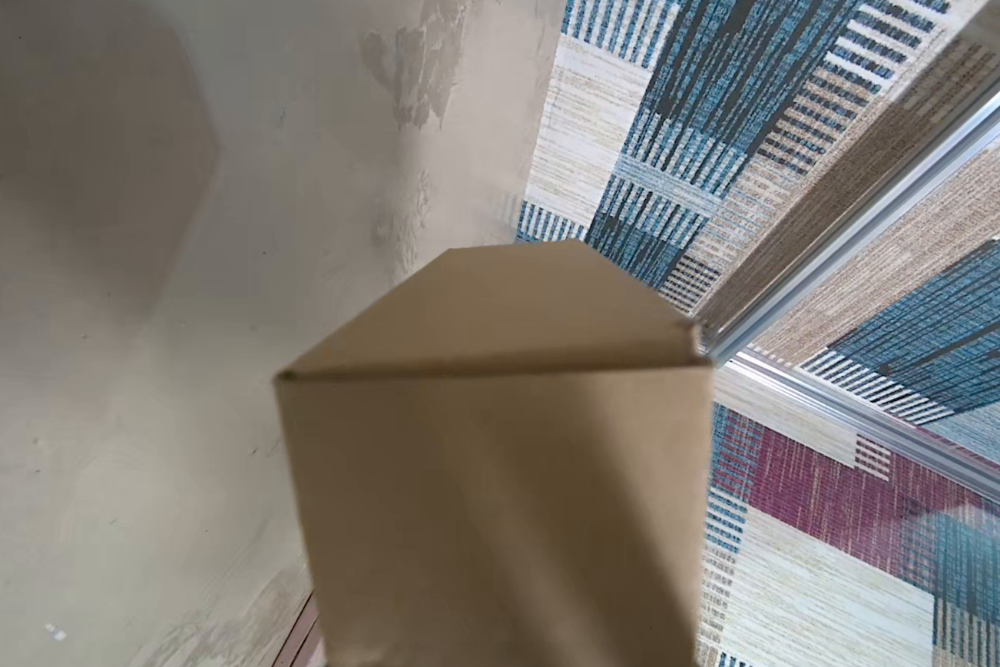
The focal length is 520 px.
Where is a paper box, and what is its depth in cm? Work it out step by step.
Position in the image: (534, 666)
Edge pixels: (306, 546), (701, 546)
Apparent size = 701 - 306 = 395 px
Physical size: about 4.6 cm
Depth = focal length * physical size / apparent size = 520 * 4.6 / 395 = 6.1 cm
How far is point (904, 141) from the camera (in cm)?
51.2
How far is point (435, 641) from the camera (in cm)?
6.4
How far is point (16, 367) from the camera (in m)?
0.12
